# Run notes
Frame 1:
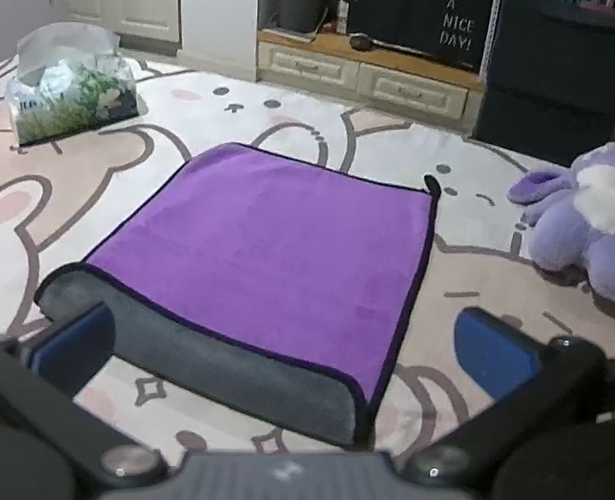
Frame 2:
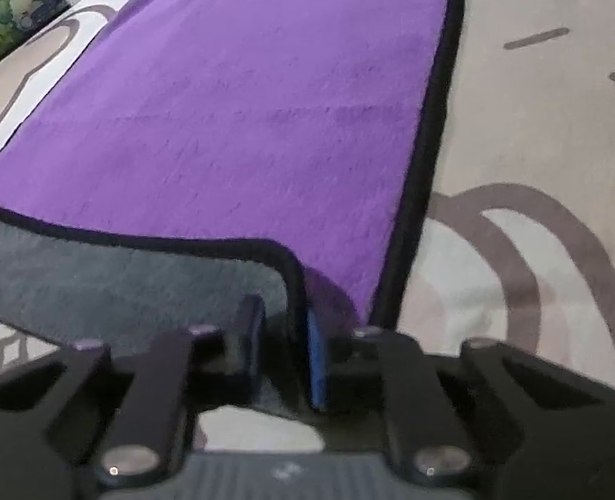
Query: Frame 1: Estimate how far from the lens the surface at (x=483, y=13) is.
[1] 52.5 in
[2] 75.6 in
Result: [2]
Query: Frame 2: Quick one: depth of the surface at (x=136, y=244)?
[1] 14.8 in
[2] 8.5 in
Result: [2]
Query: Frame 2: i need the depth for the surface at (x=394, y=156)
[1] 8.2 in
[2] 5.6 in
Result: [1]
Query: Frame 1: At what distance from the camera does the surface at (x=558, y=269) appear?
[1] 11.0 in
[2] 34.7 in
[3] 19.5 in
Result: [3]
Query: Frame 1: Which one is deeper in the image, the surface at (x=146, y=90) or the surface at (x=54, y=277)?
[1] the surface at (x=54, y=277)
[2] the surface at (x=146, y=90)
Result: [2]
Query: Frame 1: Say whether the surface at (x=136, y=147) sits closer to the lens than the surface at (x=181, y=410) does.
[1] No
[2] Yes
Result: [1]
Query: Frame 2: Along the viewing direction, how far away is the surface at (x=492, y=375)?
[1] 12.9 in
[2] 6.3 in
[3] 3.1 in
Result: [3]
